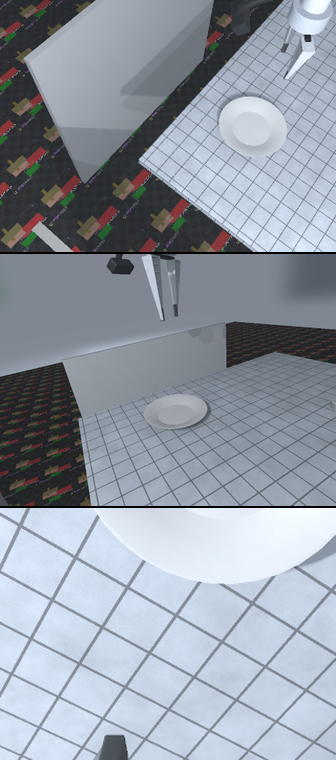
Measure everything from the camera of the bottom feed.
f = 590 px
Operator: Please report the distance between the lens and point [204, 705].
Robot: Approximately 0.476 m
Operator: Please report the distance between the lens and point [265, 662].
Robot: Approximately 0.447 m
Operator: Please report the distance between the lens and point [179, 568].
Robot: Approximately 0.394 m
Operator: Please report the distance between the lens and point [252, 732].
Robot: Approximately 0.486 m
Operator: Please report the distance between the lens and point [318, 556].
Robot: Approximately 0.397 m
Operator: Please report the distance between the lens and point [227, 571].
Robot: Approximately 0.392 m
